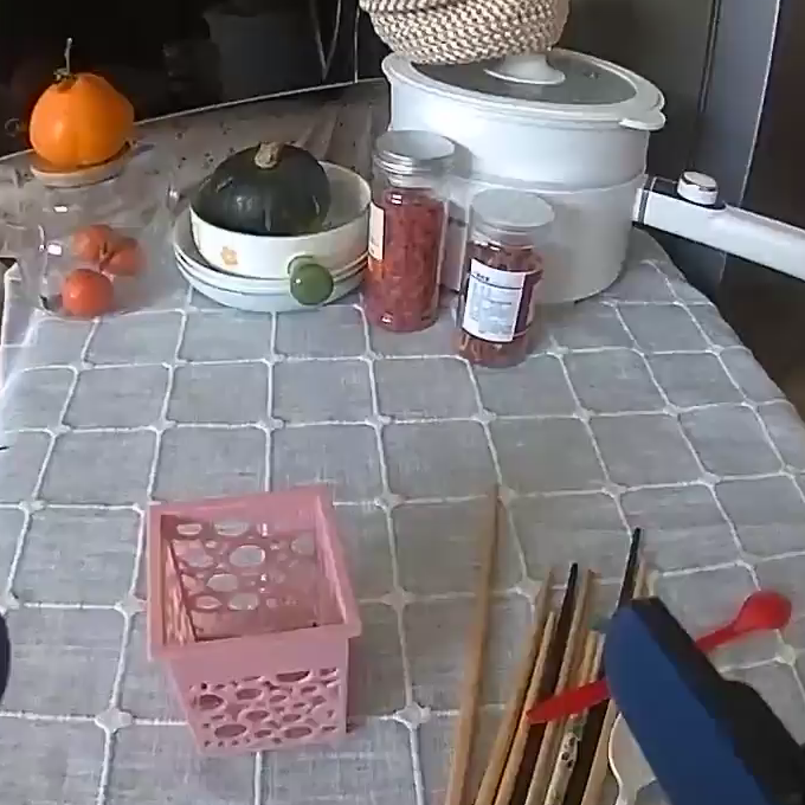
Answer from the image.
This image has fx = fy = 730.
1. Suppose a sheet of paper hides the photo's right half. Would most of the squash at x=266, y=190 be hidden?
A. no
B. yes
A.
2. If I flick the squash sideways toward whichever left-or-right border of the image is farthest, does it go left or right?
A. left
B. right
B.
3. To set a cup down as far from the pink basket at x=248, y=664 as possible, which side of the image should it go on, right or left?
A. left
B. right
B.
